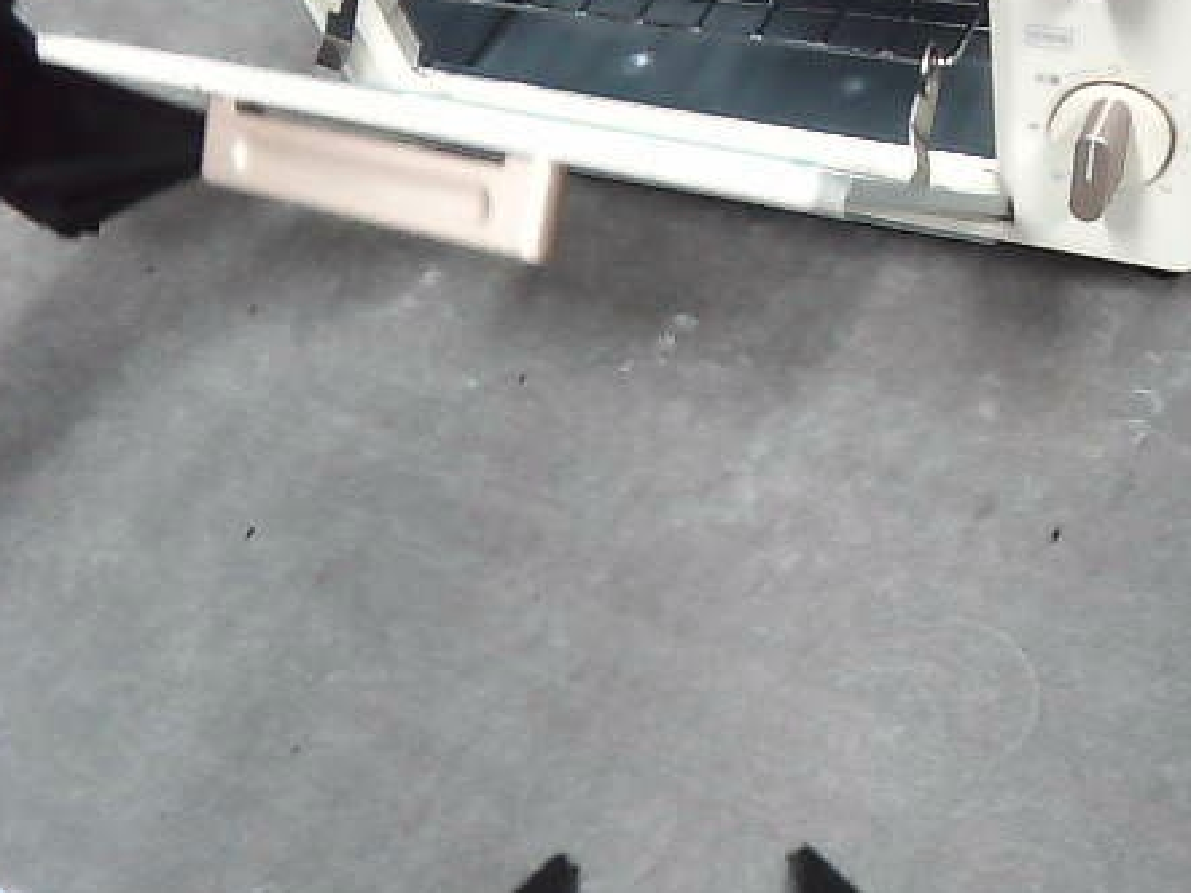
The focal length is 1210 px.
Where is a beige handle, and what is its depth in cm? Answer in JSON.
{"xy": [485, 203], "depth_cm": 38.9}
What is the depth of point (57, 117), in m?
0.427
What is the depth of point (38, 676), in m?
0.464
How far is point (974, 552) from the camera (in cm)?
39.3
